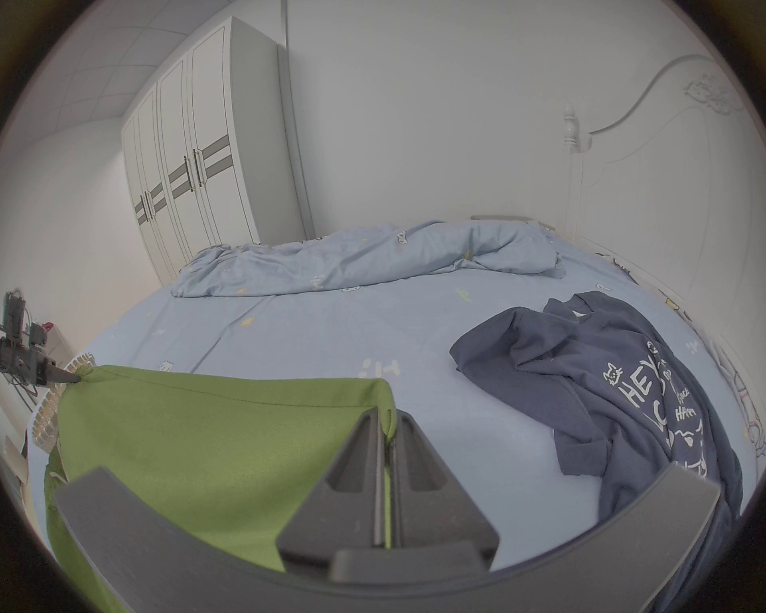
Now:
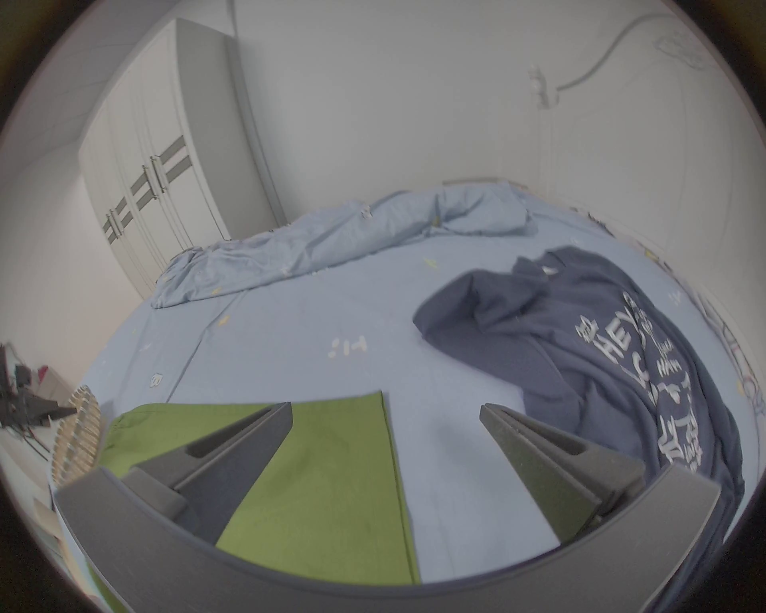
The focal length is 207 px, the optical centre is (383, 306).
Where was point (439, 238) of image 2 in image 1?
[470, 271]
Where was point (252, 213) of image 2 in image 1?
[284, 222]
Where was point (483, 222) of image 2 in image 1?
[515, 260]
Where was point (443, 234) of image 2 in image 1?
[474, 268]
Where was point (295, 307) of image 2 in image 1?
[325, 321]
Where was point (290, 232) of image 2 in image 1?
[323, 246]
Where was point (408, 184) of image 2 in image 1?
[438, 214]
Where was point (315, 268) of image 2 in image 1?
[346, 285]
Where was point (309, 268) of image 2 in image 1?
[341, 284]
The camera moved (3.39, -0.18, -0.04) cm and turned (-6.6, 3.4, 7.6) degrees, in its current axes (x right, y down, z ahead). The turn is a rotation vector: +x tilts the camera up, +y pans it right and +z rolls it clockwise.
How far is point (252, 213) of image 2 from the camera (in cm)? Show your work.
Match in image 1: (284, 222)
Lens distortion: too large to triangulate
Depth ≈ 109.1 cm
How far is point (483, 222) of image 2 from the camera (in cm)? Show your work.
Match in image 1: (515, 260)
Lens distortion: too large to triangulate
Depth ≈ 43.6 cm
